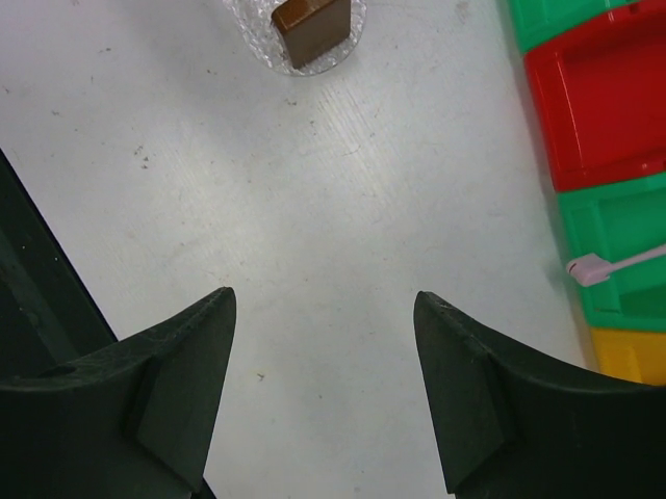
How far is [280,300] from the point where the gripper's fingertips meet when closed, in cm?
25.0

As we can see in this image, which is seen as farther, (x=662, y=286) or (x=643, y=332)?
(x=662, y=286)

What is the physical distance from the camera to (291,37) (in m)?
0.304

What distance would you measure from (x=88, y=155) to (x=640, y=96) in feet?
1.671

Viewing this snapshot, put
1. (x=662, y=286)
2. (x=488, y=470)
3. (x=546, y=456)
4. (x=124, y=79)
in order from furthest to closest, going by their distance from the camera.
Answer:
1. (x=124, y=79)
2. (x=662, y=286)
3. (x=488, y=470)
4. (x=546, y=456)

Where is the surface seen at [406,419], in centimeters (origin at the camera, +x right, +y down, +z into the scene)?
(7.3, 16.7, 39.6)

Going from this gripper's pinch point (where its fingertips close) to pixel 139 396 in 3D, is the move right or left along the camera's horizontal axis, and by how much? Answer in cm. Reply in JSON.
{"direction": "left", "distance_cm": 3.3}

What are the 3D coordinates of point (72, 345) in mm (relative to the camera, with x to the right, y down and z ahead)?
(-259, 98, 406)

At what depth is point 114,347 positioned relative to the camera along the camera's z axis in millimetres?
90

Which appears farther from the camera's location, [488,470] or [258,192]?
[258,192]

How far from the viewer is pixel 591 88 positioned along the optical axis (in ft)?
1.178

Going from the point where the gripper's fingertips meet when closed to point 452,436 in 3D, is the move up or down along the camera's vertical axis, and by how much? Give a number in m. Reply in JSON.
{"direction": "down", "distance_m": 0.030}

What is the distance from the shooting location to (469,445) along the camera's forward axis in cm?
9.2

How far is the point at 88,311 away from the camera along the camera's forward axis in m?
0.403

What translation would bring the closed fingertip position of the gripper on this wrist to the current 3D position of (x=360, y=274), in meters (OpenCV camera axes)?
(0.031, 0.007, 0.238)

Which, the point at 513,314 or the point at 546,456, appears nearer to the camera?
the point at 546,456

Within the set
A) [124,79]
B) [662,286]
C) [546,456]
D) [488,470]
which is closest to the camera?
[546,456]

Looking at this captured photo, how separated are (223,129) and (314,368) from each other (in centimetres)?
24.3

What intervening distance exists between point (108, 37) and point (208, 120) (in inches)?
4.80

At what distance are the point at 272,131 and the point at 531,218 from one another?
253mm

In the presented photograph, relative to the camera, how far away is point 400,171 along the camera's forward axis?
0.378 m

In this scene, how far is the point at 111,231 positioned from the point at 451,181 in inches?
12.86

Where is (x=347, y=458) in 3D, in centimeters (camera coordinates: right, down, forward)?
(1.6, 20.8, 40.2)

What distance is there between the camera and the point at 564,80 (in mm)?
320

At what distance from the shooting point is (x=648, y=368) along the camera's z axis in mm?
332

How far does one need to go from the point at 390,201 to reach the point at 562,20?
19.2 centimetres

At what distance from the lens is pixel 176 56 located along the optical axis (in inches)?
14.91
